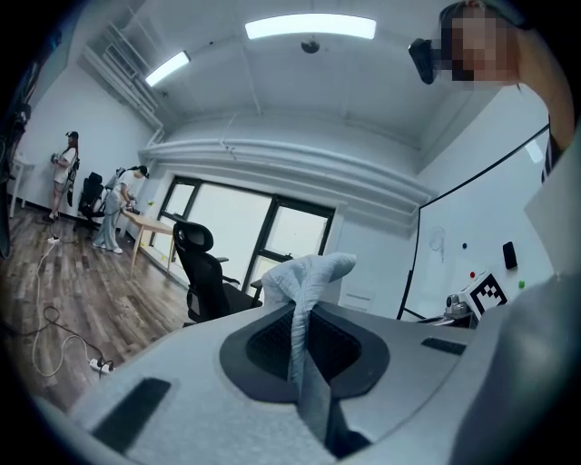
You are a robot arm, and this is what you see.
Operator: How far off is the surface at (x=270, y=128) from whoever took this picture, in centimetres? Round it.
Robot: About 185 centimetres.
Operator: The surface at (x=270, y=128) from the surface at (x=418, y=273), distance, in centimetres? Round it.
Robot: Just about 260 centimetres.
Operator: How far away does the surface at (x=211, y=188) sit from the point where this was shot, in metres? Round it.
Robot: Looks like 2.29 metres.
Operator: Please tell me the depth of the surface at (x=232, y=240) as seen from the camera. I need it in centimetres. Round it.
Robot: Roughly 206 centimetres from the viewpoint.
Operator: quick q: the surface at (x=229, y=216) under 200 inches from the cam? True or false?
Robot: True.
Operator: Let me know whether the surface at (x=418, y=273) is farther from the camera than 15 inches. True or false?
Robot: True.
